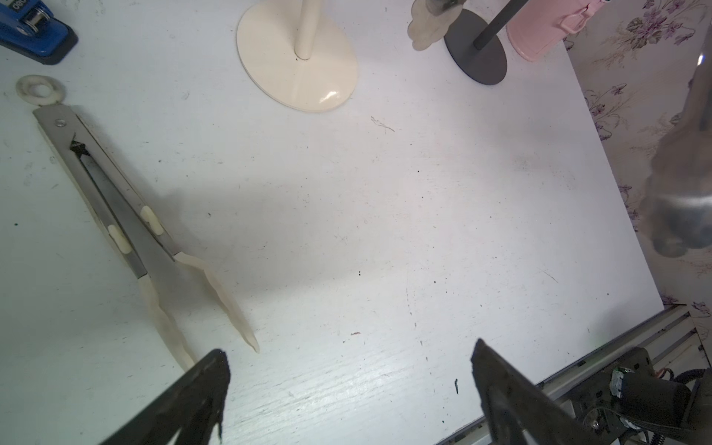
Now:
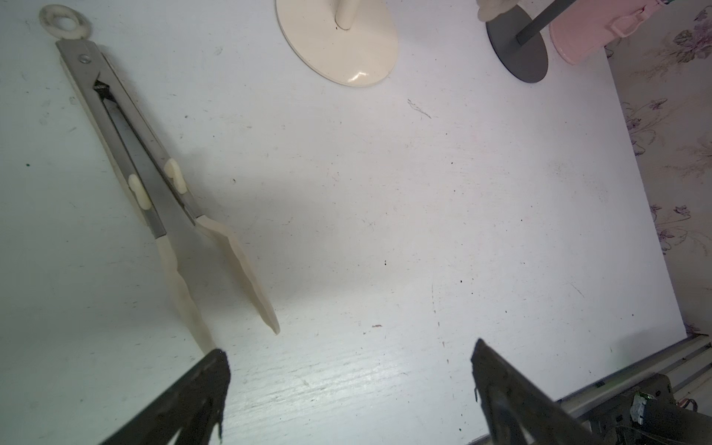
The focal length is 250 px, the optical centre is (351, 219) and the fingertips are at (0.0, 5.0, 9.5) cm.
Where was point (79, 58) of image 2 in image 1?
[55, 122]
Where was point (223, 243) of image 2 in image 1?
[200, 275]
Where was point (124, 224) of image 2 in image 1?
[107, 267]
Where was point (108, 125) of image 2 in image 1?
[85, 180]
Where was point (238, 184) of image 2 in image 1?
[213, 217]
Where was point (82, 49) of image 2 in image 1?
[57, 114]
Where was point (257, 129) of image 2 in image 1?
[227, 164]
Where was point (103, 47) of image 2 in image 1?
[77, 107]
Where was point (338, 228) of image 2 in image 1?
[312, 246]
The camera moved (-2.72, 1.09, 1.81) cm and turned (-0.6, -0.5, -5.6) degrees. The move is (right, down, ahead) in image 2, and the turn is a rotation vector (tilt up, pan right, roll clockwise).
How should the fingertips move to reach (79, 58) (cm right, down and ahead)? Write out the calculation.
Match in image 1: (55, 122)
Lens distortion: small, but non-square pixels can throw off triangulation
Depth by eye ~ 16.4 cm
Right of the camera ~ -18.0 cm
Down from the camera ~ -10.0 cm
Offset = (right, down, depth) - fingertips = (-18.0, -10.0, 16.4) - (0.0, 5.0, 9.5) = (-18.0, -15.0, 6.9) cm
Would closing now pinch that exact spot? no
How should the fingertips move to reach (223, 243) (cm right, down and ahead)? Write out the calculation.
Match in image 1: (200, 275)
Lens distortion: small
With the camera's turn undone = (200, 275) rotated by (0.6, 0.5, 5.6) degrees = (199, 257)
Disparity in x = 199 - 223 = -24 px
Pixels from centre = 199 - 351 = -152 px
Depth = (focal length * move right - pixels from centre * move ahead) / disparity = (250 * (-2.72) - (-152) * 1.81) / (-24) = (-680 - (-275.12)) / (-24) = -404.88 / (-24) = 16.9 cm
Right of the camera = (x - centre x) * depth / focal length = (223 - 351) * 16.9 / 250 = -8.7 cm
Down from the camera = (y - centre y) * depth / focal length = (243 - 219) * 16.9 / 250 = 1.6 cm
Offset = (right, down, depth) - fingertips = (-8.7, 1.6, 16.9) - (0.0, 5.0, 9.5) = (-8.7, -3.4, 7.4) cm
Would closing now pinch that exact spot? no
